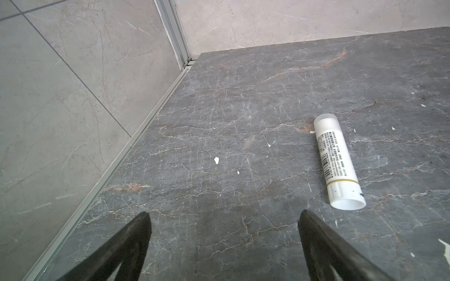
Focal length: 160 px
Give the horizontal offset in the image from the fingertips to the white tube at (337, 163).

Right: 109 mm.

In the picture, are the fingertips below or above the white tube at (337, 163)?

Below.

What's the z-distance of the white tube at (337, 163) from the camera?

150 mm.

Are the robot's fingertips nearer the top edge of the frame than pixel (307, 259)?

Yes.

